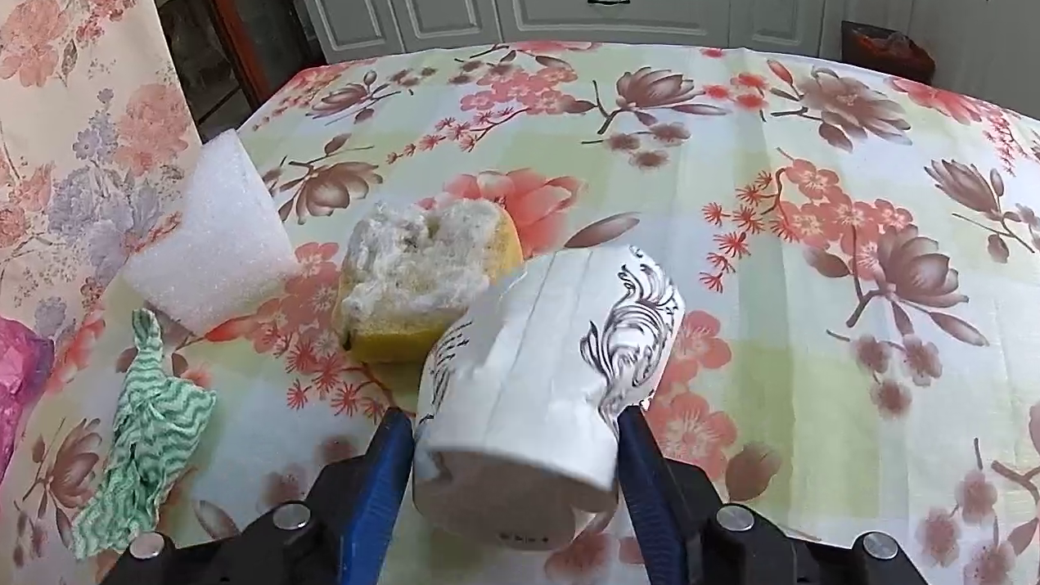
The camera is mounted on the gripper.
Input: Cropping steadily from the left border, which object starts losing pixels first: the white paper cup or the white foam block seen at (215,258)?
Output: the white foam block
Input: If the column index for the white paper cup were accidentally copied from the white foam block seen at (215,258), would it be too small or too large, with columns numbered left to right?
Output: too small
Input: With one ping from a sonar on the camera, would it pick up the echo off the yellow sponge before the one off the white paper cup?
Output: no
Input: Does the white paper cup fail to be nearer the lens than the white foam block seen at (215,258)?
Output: no
